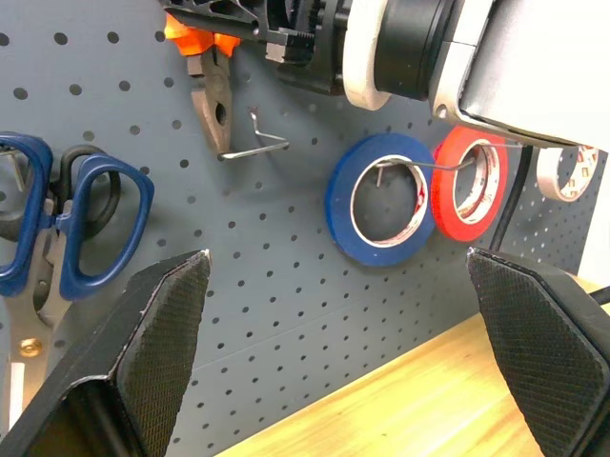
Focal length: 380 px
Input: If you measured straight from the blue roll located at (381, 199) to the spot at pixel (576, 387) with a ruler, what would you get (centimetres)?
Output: 27
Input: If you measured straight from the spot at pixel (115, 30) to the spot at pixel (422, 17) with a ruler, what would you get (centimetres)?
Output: 16
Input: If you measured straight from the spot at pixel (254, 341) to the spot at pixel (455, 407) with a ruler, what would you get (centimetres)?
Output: 20
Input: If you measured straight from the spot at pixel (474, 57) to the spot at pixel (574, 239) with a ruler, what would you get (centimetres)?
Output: 55
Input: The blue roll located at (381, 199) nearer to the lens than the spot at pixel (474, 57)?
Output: no
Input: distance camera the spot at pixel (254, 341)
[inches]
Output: 12
